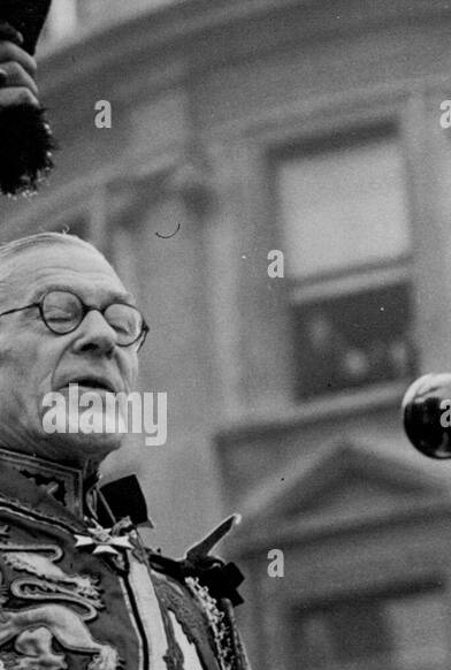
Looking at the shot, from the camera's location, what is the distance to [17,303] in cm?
362

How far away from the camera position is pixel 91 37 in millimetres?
3697

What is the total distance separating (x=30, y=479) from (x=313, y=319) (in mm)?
449

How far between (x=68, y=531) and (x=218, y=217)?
499 millimetres

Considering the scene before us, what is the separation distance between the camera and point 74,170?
3.57m

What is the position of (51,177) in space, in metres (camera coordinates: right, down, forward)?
(-0.22, -0.20, 3.47)

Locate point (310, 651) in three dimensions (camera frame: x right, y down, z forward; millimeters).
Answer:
(112, 415, 3653)

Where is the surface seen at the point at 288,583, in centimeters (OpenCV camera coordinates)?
(8, 33, 369)

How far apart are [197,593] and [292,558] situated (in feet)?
0.50

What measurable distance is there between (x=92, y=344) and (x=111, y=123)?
1.00 ft

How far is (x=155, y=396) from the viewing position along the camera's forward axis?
3.61 meters

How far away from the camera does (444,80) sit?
12.6 ft

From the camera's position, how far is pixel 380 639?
3671mm

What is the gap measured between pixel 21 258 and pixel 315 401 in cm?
44

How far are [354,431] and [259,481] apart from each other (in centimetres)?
18

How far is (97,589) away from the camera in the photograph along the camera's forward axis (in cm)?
351

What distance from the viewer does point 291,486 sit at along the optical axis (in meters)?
3.65

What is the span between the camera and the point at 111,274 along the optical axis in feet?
11.8
